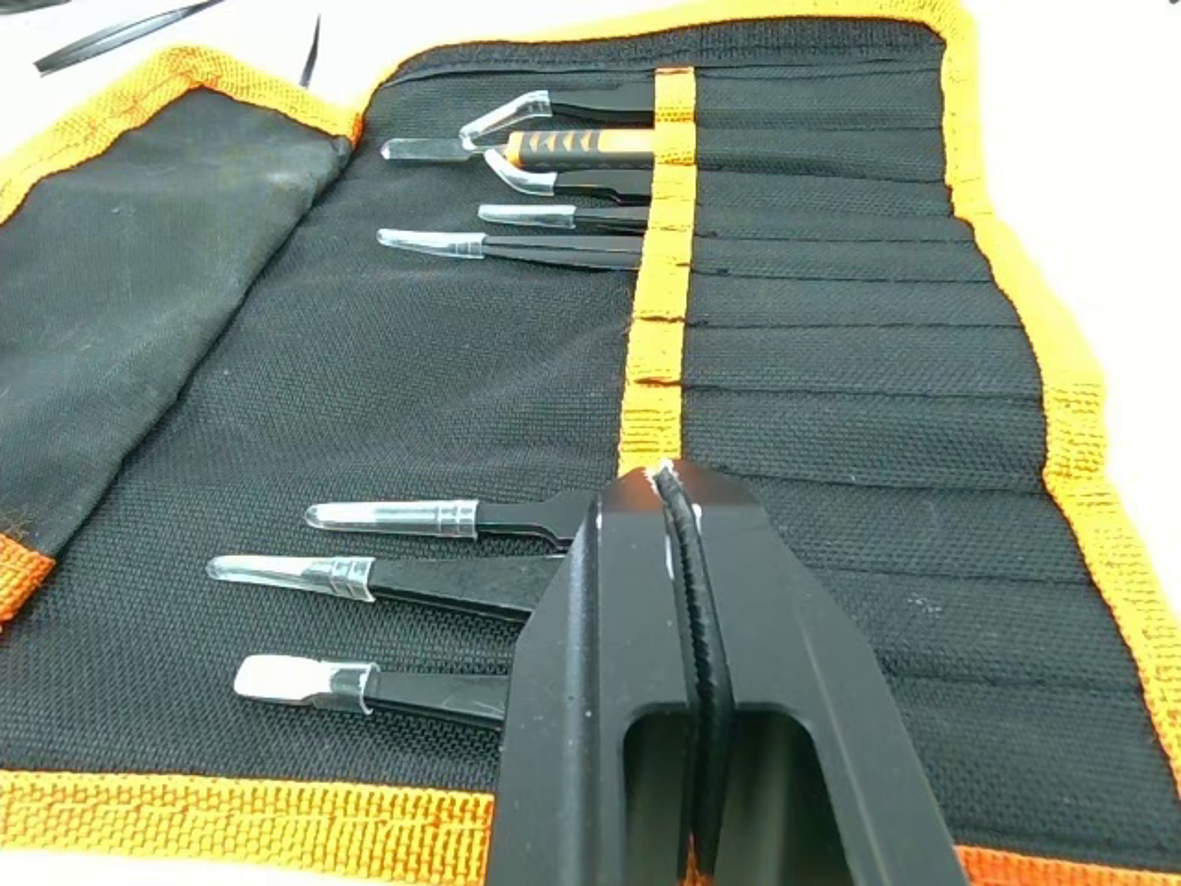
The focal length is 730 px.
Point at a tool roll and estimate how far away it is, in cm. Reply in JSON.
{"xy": [224, 364], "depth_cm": 15.2}
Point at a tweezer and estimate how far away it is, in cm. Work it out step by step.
Location: (604, 253)
Opposite edges: (388, 245), (638, 253)
Span in the image = sqrt((638 - 388)^2 + (253 - 245)^2) = 250 px
Real span: about 6.0 cm
Depth = focal length * real span / span in the image = 730 * 6.0 / 250 = 17.5 cm
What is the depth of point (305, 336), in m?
0.154
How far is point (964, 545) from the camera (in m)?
0.112
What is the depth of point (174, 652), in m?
0.114
